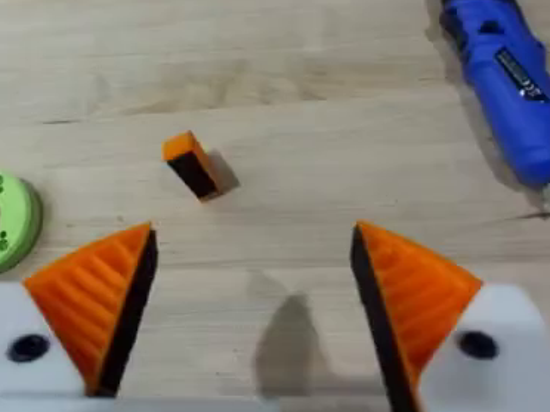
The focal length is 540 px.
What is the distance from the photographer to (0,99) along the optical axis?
1.591 feet

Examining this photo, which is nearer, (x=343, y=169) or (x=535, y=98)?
(x=535, y=98)

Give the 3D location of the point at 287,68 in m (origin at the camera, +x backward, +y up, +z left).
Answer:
(-0.452, 0.115, -0.010)

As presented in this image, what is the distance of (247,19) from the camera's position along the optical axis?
0.473 m

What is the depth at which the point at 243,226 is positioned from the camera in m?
0.415

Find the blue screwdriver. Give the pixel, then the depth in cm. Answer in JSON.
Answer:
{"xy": [498, 68], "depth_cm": 38.3}

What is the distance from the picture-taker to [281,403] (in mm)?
373

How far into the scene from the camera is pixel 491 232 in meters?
0.390

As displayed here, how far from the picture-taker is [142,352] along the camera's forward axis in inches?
15.59

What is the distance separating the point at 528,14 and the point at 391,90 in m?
0.123

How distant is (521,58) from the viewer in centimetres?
38.2

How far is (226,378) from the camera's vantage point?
0.382 metres

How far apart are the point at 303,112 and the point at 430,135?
99 millimetres

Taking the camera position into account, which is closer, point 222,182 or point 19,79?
point 222,182

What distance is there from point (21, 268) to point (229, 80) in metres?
0.233

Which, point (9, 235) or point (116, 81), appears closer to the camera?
point (9, 235)

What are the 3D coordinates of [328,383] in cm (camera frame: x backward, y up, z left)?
(-37.3, -12.1, -3.6)

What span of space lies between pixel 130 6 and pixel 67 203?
0.642 ft
